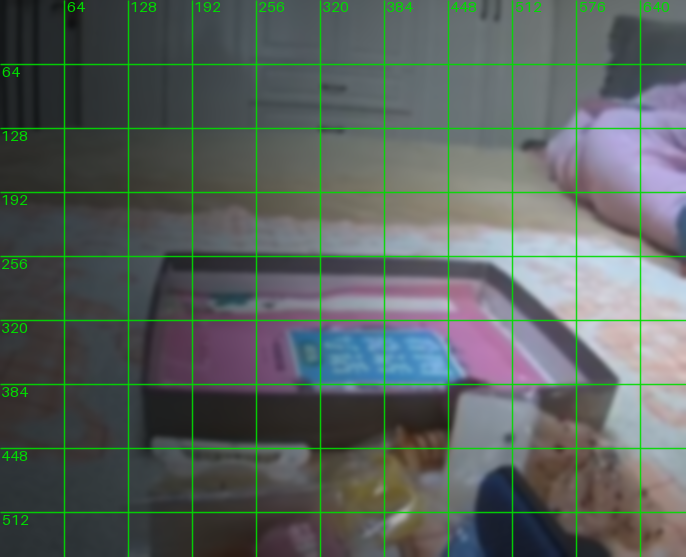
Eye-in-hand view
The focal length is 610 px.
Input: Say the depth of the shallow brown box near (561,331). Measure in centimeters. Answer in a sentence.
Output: The depth of the shallow brown box near (561,331) is 45.2 centimeters.
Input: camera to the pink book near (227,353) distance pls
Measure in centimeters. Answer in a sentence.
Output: The range from the camera to the pink book near (227,353) is 42.5 centimeters.
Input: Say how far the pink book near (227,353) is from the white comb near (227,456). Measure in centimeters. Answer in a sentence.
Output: Between the pink book near (227,353) and the white comb near (227,456), the distance is 15.7 centimeters.
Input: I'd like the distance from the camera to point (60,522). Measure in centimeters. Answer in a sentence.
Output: From where the picture was taken, point (60,522) is about 23.6 centimeters away.
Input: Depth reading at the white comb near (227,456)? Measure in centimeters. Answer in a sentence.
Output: From where the picture was taken, the white comb near (227,456) is about 27.4 centimeters away.
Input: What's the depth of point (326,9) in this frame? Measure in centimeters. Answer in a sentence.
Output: The distance from the camera to point (326,9) comes out to 270.4 centimeters.
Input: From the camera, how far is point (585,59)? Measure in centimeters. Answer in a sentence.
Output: Judging by eye, point (585,59) is 272.4 centimeters from the camera.
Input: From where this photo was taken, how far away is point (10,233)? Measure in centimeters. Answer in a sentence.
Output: From where the picture was taken, point (10,233) is about 62.8 centimeters away.
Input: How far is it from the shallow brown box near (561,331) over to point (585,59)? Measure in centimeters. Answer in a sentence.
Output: In the real scene, the shallow brown box near (561,331) and point (585,59) are separated by 275.5 centimeters, point to point.
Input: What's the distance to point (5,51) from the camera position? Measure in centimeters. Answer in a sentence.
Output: The distance between the lens and point (5,51) is 284.9 centimeters.
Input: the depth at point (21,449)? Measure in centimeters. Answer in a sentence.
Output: From the lens, point (21,449) is about 28.0 centimeters away.
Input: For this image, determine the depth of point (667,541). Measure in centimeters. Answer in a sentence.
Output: Point (667,541) has a depth from the camera of 26.8 centimeters.
